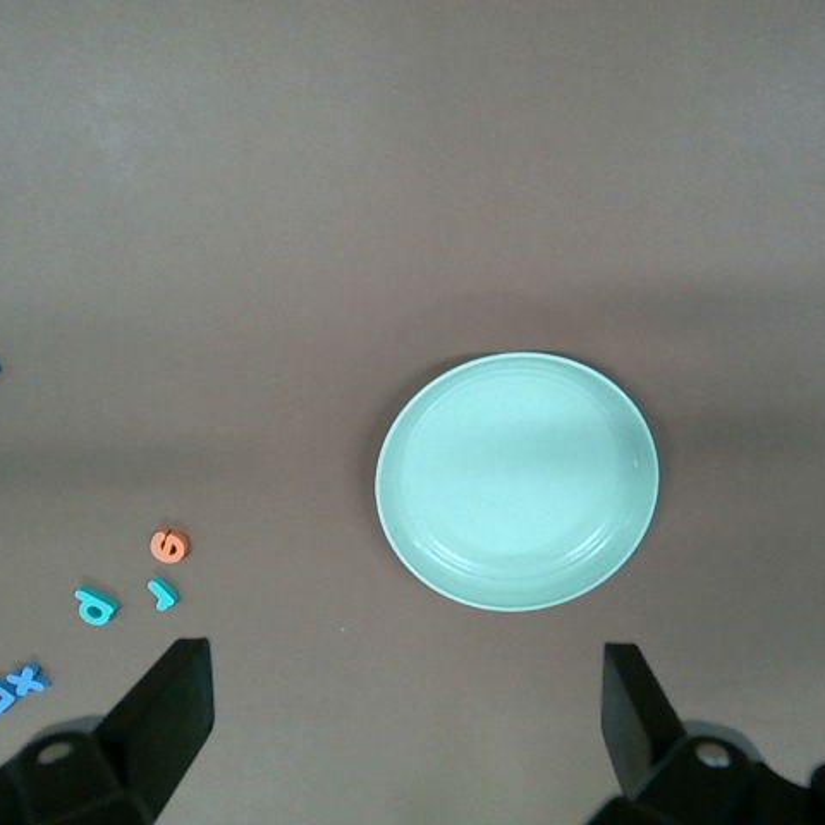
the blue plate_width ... 19.6 cm.
